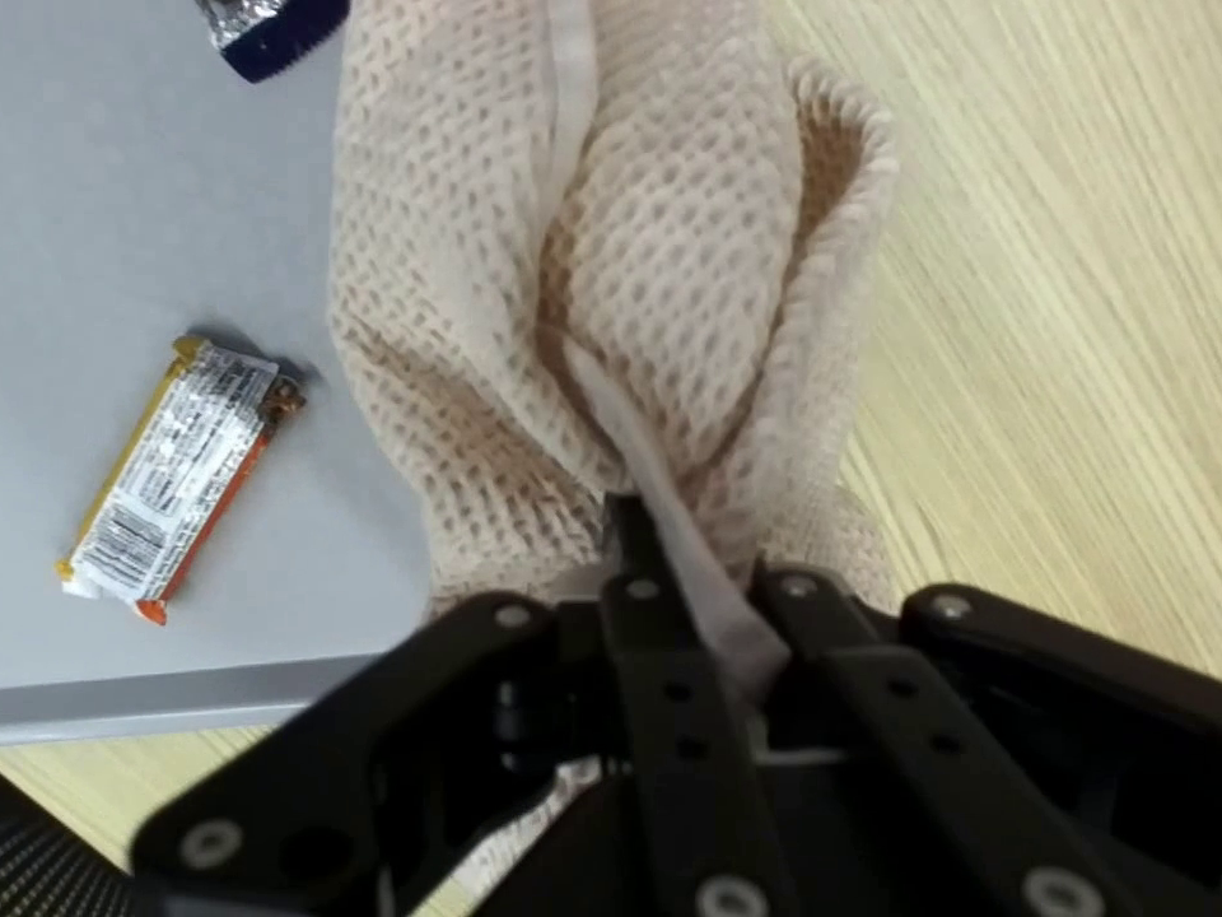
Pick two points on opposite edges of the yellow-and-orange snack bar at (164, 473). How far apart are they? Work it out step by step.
True size ≈ 4.1 cm
Endpoints: (124, 452), (227, 506)
Size in pixels = √((227 − 124)² + (506 − 452)²) = 116 px
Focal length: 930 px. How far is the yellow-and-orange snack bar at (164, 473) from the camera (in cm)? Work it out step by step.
Depth = focal length × true size ÷ size in pixels = 930 × 4.1 ÷ 116 = 32.9 cm
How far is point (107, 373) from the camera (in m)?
0.343
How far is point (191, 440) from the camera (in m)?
0.326
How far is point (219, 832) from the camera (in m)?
0.085
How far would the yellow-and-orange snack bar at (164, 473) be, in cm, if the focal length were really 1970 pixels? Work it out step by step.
Depth = focal length × true size ÷ size in pixels = 1970 × 4.1 ÷ 116 = 69.6 cm
